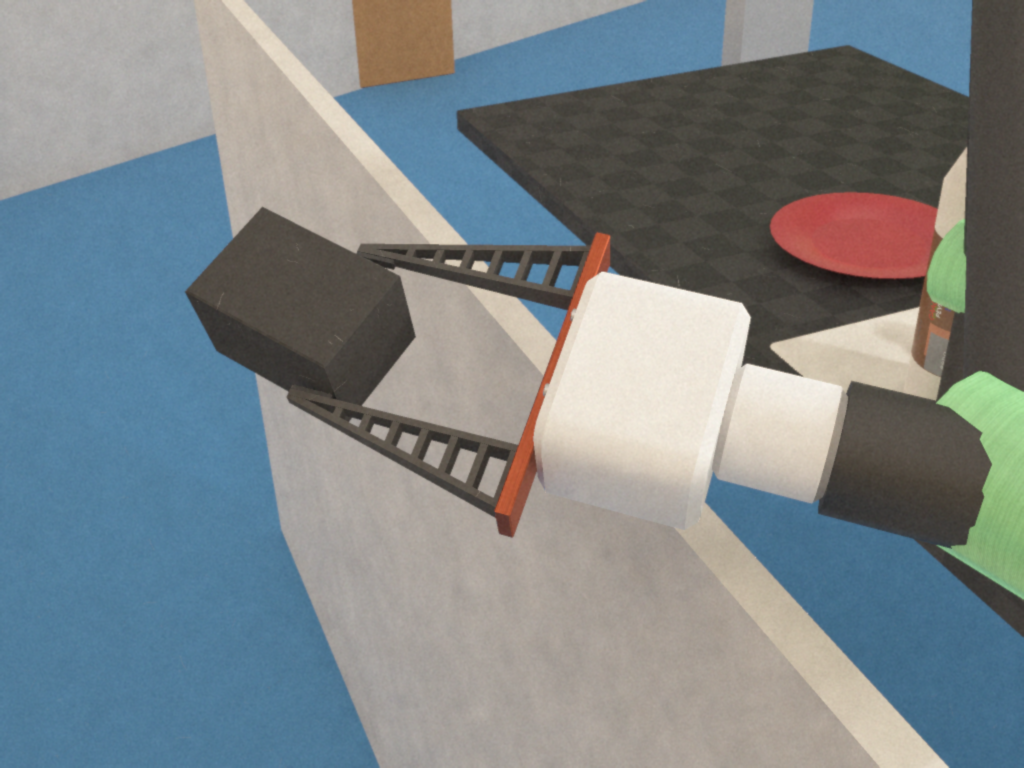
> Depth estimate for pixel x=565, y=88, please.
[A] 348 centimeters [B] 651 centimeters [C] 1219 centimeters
A
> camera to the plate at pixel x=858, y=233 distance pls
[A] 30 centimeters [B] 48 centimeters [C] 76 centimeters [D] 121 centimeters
D
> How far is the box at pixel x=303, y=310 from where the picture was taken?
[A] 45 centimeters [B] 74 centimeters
A
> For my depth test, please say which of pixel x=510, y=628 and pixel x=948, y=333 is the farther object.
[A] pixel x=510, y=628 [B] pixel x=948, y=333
B
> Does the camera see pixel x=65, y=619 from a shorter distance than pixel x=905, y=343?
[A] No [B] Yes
A
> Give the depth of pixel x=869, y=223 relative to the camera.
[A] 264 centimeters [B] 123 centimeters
B
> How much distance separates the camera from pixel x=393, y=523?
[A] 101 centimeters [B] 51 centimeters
A
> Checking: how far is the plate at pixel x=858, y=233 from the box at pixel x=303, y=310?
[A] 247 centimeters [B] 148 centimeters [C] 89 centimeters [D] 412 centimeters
C
